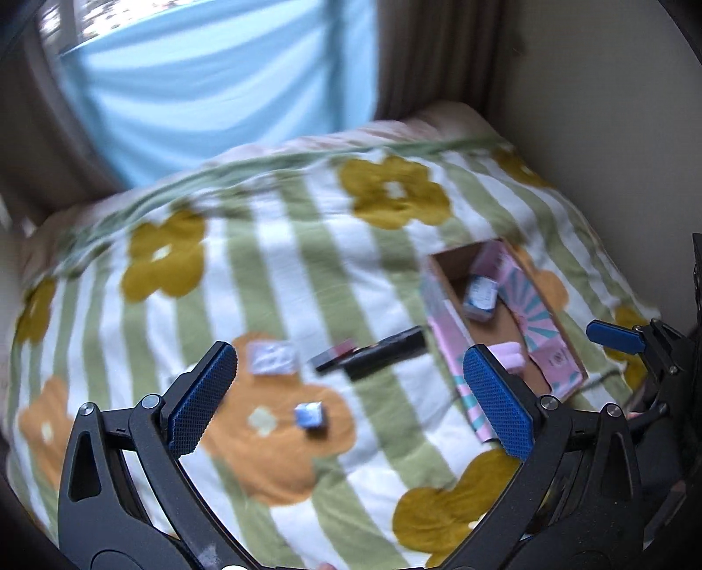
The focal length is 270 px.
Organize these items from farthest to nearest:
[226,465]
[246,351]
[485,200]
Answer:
1. [485,200]
2. [246,351]
3. [226,465]

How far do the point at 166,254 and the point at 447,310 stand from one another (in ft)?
1.969

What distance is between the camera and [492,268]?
1.681 feet

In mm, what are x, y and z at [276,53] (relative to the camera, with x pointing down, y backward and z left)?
(-816, -722, 278)

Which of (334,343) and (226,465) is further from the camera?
(334,343)

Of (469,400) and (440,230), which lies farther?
(440,230)

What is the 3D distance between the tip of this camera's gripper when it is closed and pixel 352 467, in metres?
0.326

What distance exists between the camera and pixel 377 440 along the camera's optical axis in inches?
14.25

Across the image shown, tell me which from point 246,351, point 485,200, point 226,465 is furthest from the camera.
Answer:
point 485,200

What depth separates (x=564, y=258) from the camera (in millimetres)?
548

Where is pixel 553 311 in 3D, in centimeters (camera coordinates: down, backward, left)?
(6.7, -37.7, -35.6)

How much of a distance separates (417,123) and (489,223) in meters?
0.484

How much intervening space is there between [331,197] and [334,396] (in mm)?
434

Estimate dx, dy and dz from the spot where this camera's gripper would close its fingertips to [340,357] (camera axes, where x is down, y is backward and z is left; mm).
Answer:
(103, -306, 18)

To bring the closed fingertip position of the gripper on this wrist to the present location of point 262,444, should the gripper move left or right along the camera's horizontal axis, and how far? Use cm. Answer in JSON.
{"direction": "left", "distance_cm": 13.6}

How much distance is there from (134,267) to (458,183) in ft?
2.761

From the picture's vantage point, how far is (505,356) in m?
0.399

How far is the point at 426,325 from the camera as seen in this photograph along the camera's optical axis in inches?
18.80

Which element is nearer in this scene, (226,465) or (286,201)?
(226,465)

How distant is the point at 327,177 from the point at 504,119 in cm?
84.7

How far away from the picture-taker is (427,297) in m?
0.485

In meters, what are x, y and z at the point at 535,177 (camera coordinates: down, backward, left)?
(-0.347, -0.760, -0.661)

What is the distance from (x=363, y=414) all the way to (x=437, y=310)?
21.4 cm

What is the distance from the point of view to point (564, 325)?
454 mm

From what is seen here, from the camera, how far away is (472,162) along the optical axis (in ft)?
2.424

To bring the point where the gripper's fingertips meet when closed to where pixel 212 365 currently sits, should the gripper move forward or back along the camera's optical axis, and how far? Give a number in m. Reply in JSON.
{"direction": "back", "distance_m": 0.042}

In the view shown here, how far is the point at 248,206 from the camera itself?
23.62 inches
